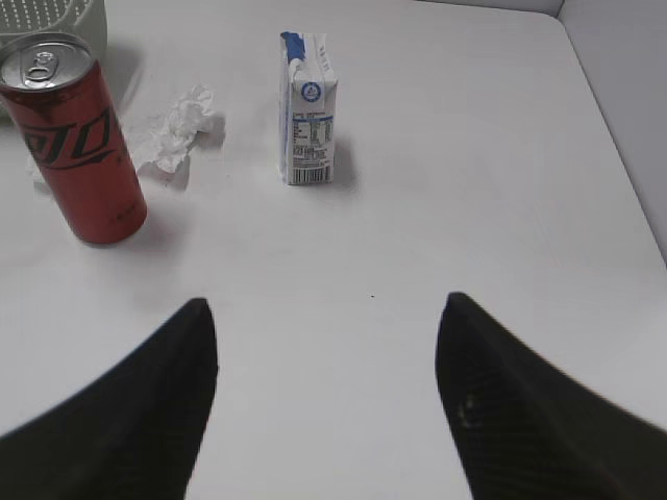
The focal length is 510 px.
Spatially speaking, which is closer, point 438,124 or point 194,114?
point 194,114

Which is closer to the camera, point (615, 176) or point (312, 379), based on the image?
point (312, 379)

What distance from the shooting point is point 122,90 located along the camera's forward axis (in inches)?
19.21

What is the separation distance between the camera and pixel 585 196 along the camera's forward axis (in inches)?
17.69

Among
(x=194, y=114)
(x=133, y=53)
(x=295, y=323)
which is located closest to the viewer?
(x=295, y=323)

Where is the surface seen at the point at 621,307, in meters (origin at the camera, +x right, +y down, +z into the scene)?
(0.211, 0.057, 0.381)

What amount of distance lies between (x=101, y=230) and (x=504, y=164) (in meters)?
0.342

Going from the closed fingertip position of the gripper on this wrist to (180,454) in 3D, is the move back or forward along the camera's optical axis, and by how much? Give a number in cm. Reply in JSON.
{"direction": "back", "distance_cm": 2.5}

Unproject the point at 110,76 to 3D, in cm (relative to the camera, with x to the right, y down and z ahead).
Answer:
(-21.8, -15.0, 50.0)

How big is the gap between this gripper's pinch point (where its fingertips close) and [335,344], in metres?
0.229

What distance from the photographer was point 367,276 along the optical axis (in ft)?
1.248

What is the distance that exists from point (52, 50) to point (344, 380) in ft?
0.849

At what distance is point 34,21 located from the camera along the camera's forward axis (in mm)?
484

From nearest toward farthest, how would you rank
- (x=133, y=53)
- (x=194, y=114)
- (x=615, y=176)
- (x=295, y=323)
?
(x=295, y=323) → (x=194, y=114) → (x=615, y=176) → (x=133, y=53)

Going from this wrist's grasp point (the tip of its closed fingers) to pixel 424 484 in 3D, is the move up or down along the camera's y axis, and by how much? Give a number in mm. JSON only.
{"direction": "down", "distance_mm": 120}

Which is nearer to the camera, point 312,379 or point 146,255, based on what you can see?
point 312,379

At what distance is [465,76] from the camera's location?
54.7 cm

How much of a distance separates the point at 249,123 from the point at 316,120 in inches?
4.71

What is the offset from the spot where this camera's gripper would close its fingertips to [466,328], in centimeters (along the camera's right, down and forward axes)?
(2.7, -0.6, -2.2)

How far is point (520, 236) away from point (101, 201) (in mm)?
315

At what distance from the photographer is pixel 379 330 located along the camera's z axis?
1.159 feet

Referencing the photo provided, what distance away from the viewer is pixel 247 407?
313 millimetres

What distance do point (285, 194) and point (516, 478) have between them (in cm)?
36.0

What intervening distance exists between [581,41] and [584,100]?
9.4cm

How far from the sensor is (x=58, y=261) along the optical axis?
367 millimetres

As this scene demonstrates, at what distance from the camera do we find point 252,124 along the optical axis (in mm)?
474

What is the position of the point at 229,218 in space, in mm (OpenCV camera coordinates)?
(-84, -10, 404)
